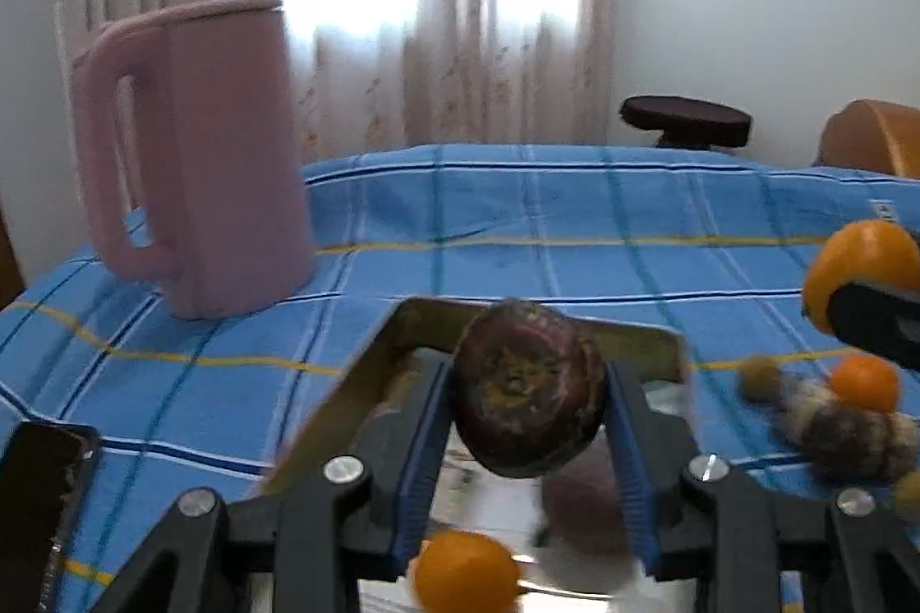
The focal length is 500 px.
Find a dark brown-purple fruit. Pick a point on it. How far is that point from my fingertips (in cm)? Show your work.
Where the fingertips would meet: at (524, 378), depth ~ 13.1 cm
Dark brown-purple fruit: at (531, 398), depth ~ 10.4 cm
Forward = object depth - fingertip depth = 10.4 - 13.1 = -2.7 cm
Right of the fingertips ~ 0.1 cm
Down from the fingertips ~ -0.2 cm
Distance = sqrt(forward**2 + right**2 + down**2) = sqrt((-2.7)**2 + 0.1**2 + (-0.2)**2) = 2.7 cm
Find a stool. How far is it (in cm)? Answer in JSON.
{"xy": [685, 117], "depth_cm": 199.7}
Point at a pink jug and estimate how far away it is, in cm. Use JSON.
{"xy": [200, 163], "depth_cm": 26.9}
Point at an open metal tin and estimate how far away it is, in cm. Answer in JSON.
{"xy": [410, 343], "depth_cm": 26.9}
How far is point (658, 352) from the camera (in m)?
0.241
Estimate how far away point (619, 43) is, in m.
2.488
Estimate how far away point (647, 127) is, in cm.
206.1
